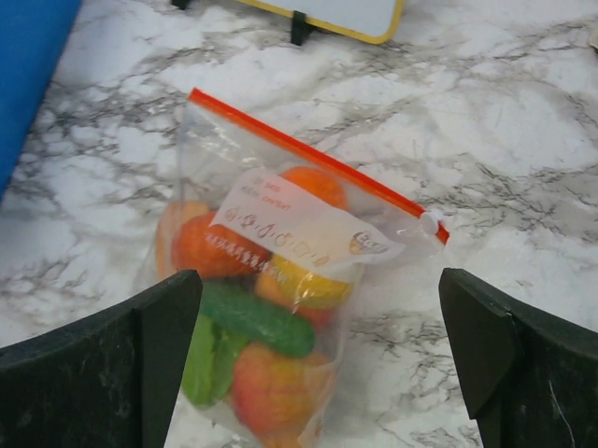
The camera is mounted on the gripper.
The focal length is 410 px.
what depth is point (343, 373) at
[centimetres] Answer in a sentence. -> The z-distance from the camera to point (343, 373) is 36.5 centimetres.
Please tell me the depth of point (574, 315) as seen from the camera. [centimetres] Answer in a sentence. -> From the viewpoint of this photo, point (574, 315) is 32.1 centimetres away.
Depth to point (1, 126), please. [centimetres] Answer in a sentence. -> Looking through the camera, point (1, 126) is about 46.1 centimetres away.
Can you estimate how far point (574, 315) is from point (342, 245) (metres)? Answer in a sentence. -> The 3D distance between point (342, 245) and point (574, 315) comes to 0.226 metres.
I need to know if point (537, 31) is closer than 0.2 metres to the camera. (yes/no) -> no
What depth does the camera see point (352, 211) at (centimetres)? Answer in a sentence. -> Point (352, 211) is at a depth of 29.5 centimetres.
